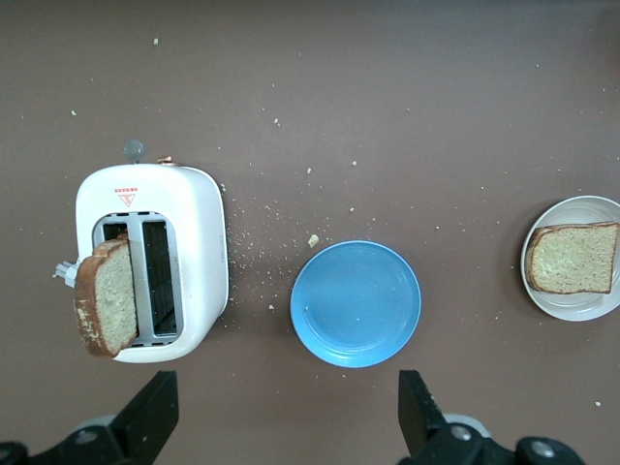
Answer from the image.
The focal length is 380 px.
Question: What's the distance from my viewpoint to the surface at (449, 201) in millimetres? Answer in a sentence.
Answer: As far as I can tell, the surface at (449, 201) is 578 mm from the camera.

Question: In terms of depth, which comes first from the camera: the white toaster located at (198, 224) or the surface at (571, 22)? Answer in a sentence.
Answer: Between the surface at (571, 22) and the white toaster located at (198, 224), the nearer to the camera turns out to be the white toaster located at (198, 224).

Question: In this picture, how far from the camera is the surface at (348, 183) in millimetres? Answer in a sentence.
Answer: As far as I can tell, the surface at (348, 183) is 565 mm from the camera.

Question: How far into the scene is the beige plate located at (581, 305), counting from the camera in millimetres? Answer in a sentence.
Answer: Looking through the camera, the beige plate located at (581, 305) is about 597 mm away.

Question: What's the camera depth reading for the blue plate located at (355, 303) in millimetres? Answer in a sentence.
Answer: The distance between the camera and the blue plate located at (355, 303) comes out to 583 mm.

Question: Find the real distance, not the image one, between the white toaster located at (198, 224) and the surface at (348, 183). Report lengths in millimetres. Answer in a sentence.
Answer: The distance of the white toaster located at (198, 224) from the surface at (348, 183) is about 243 mm.

